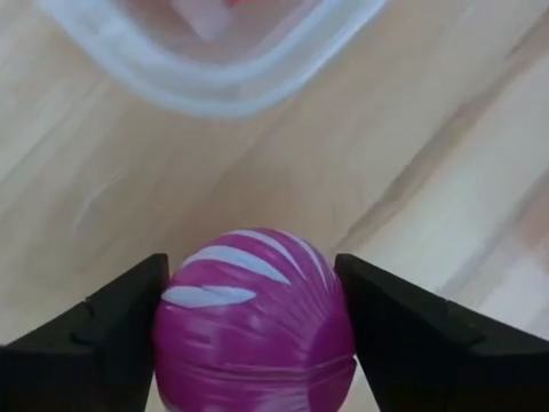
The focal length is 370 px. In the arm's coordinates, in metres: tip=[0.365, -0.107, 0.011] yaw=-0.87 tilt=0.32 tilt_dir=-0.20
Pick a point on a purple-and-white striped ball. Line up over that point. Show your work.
Purple-and-white striped ball: at (254, 341)
Going straight down, the gripper lands at: (256, 273)
Error right in the picture ~ -0.012 m
Error up in the picture ~ -0.003 m
Picture right, in the arm's axes = (cos(yaw), sin(yaw)) = (cos(-0.87), sin(-0.87)) = (0.645, -0.764)
Picture up, in the arm's axes = (-sin(yaw), cos(yaw)) = (0.764, 0.645)
Move = error right * picture right + error up * picture up = -0.012 * (0.645, -0.764) + (-0.003) * (0.764, 0.645) = (-0.010, 0.007) m
Goal = tip + move = (0.365, -0.107) + (-0.010, 0.007) = (0.355, -0.100) m
Length of the move = sqrt((-0.010)**2 + 0.007**2) = 0.012 m
Lined up before the move (within 0.02 m)? 0.012 < 0.02, so yes
